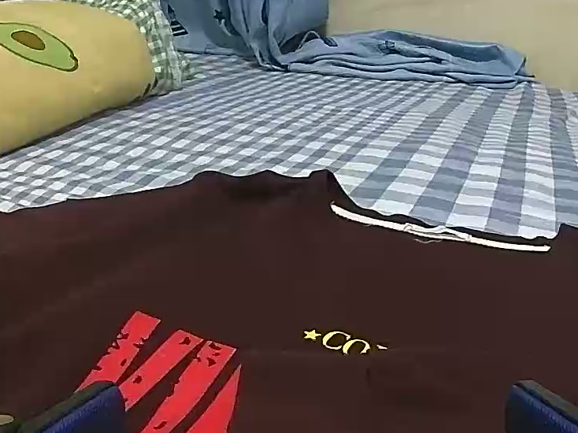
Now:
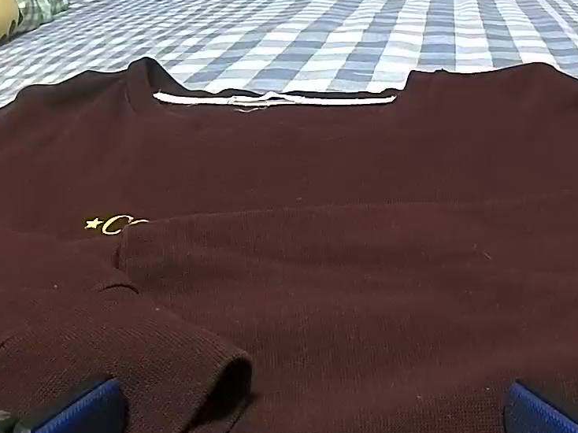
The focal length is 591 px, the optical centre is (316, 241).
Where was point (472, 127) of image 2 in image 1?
out of view
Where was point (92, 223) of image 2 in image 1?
[310, 334]
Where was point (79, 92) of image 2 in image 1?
[262, 190]
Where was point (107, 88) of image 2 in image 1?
[288, 192]
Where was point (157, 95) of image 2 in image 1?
[333, 208]
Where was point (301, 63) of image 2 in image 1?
[454, 194]
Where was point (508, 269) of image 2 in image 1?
out of view
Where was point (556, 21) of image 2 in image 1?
out of view
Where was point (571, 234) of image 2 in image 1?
out of view
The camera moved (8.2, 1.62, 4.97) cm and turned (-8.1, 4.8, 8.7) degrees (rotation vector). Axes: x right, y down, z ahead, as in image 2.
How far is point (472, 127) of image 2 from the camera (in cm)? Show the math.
Same point in image 1: out of view, so can't triangulate
Estimated depth ≈ 31.9 cm
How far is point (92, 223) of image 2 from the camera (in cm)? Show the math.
Same point in image 1: (310, 334)
Lens distortion: too large to triangulate
Estimated depth ≈ 26.9 cm
